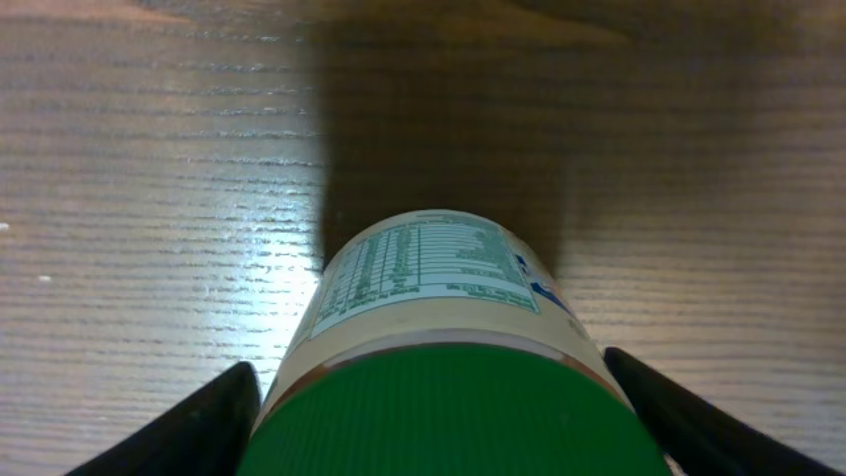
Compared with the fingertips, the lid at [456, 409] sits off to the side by 5mm to the right.
